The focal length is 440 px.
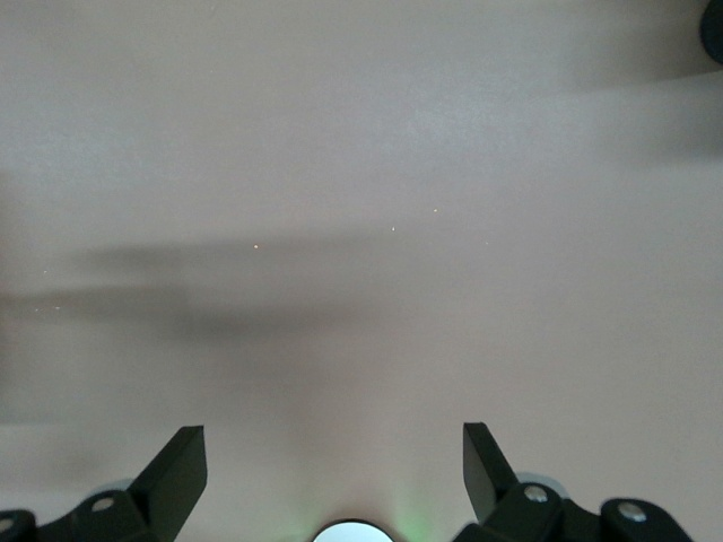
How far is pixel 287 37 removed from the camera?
21.03 inches

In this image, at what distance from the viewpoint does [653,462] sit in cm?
64.5

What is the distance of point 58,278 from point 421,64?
58.3 cm

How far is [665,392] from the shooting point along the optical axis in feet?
2.026

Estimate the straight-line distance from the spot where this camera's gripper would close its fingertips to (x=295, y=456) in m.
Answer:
0.566

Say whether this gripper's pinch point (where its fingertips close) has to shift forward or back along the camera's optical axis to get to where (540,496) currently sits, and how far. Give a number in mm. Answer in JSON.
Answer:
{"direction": "back", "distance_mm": 61}

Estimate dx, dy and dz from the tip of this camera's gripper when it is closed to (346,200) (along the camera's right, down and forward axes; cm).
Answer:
(-1.3, -15.5, 41.4)

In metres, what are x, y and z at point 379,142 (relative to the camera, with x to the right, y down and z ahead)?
(0.019, -0.166, 0.558)

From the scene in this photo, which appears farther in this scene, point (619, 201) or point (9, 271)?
point (9, 271)

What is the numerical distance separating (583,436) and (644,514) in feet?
2.087

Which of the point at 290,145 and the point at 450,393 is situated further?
the point at 450,393

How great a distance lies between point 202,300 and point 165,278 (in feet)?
0.200

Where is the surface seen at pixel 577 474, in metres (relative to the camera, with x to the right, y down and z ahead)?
(0.323, 0.306, 0.656)

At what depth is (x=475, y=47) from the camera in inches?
20.70

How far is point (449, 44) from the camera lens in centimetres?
52.6

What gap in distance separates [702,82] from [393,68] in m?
0.371

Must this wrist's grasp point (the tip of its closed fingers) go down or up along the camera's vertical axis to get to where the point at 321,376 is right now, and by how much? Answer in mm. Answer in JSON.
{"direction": "down", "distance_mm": 92}

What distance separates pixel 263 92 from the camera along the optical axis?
0.551 metres

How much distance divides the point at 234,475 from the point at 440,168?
1.844 feet

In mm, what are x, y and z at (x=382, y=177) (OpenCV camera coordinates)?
(23, -123, 568)

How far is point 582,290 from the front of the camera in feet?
1.932

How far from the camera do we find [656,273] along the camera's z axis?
22.76 inches

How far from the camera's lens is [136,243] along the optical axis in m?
0.606

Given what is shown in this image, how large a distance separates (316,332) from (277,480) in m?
0.260
